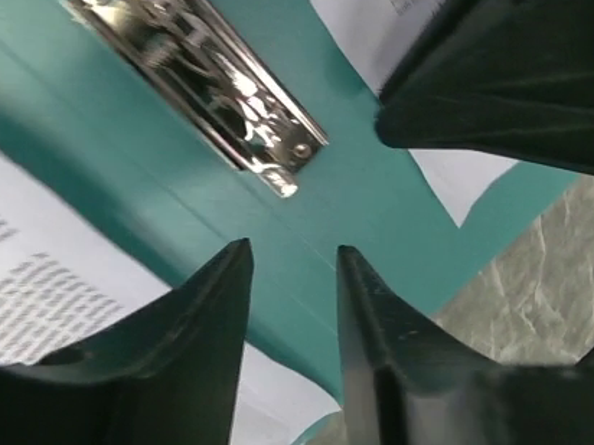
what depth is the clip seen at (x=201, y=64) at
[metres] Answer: Looks like 0.188 m.
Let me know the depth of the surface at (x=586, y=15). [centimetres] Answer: 12.0 cm from the camera.
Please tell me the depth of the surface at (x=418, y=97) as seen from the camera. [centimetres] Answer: About 15.9 cm from the camera.
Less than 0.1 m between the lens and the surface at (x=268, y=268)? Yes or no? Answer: No.
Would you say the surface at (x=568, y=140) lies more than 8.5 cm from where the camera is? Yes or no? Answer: Yes.
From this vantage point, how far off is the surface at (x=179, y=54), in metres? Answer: I'd say 0.185 m.
